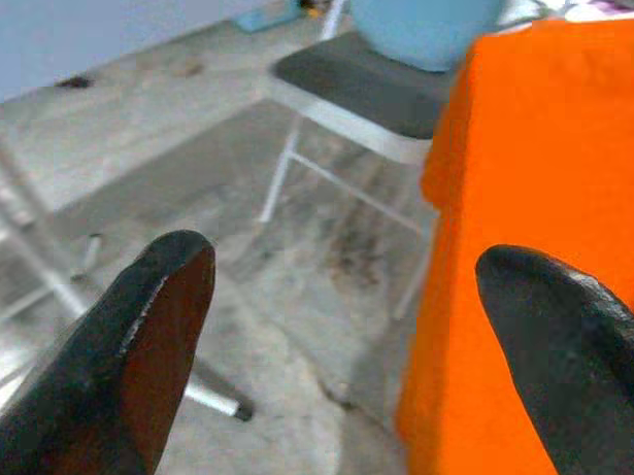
What's the difference between how far the spot at column 518, row 384 is and how far the spot at column 591, row 431 is from the camera?
1) 1 cm
2) 2 cm

2

What's the difference between how far the spot at column 210, row 440 is and how far the spot at column 538, row 115 is from the camera?
1) 166 cm
2) 84 cm
3) 42 cm

3

What's the difference between how far the spot at column 459, row 228 is and how far the spot at column 580, row 169 is from the camera?
1) 3 cm
2) 10 cm
3) 2 cm
4) 6 cm

2

